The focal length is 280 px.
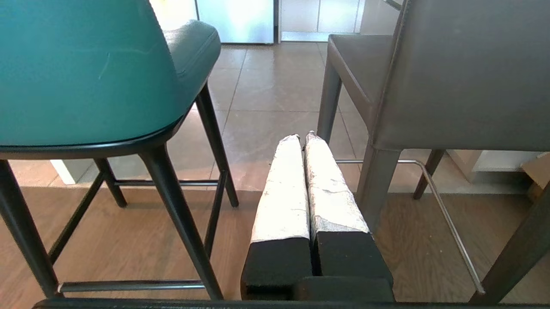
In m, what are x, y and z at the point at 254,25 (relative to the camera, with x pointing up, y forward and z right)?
(1.086, 2.284, -0.168)

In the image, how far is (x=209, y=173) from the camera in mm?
1120

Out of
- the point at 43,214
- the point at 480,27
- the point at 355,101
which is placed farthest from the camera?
the point at 43,214

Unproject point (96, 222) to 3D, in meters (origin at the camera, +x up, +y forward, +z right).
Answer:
(-0.218, 0.925, -0.597)

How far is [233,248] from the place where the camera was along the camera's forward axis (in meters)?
0.861

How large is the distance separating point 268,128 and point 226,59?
99.8 cm

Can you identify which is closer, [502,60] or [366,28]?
[502,60]

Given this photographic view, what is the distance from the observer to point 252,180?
109.7 cm

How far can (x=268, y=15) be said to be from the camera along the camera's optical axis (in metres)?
2.237

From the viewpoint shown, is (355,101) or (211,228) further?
(211,228)

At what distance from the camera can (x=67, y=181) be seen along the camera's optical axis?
1.056 m

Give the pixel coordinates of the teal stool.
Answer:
(86, 73)

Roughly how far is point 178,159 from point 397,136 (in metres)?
0.998

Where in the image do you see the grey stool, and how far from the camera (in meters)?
(463, 73), 0.314 meters

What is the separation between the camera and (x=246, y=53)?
7.294 ft

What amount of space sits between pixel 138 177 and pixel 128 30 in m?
0.928

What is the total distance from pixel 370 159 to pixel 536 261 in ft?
1.425

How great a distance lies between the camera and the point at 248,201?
1010mm

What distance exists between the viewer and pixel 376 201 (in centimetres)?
44.4
